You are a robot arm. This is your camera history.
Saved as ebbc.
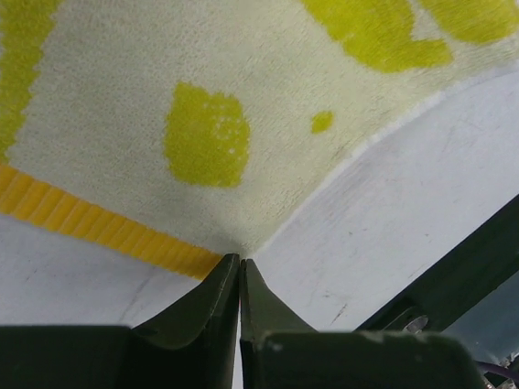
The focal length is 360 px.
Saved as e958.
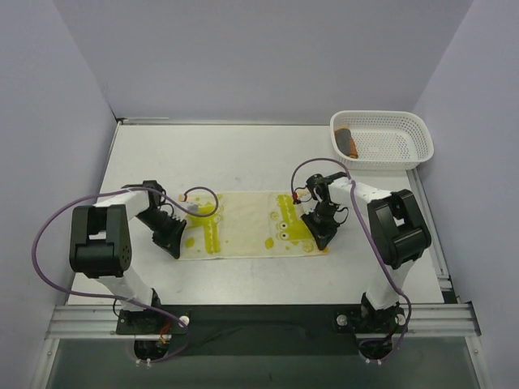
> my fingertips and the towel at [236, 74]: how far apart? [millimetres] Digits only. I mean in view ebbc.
75
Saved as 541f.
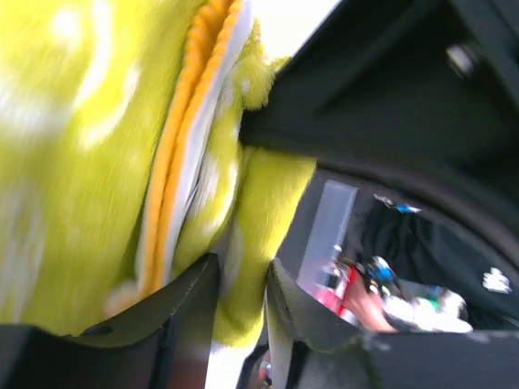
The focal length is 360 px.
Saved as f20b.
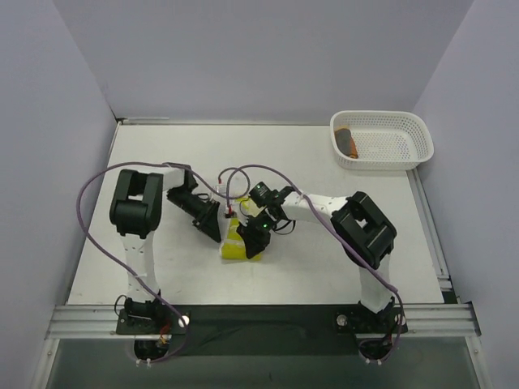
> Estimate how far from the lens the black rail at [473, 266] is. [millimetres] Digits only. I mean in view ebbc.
279
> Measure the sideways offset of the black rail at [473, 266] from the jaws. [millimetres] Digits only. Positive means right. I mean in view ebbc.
+178
